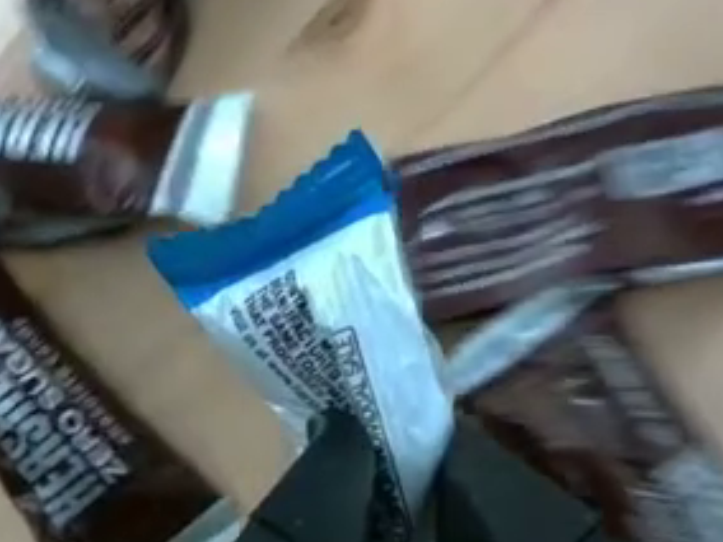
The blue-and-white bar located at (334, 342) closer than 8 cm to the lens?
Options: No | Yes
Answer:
No
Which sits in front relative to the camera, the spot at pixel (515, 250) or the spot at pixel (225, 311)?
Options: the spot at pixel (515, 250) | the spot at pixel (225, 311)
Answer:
the spot at pixel (225, 311)
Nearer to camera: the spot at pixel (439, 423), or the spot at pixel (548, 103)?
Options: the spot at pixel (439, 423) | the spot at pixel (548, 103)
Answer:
the spot at pixel (439, 423)
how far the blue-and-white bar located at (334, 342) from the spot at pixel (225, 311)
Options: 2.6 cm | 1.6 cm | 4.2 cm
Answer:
1.6 cm
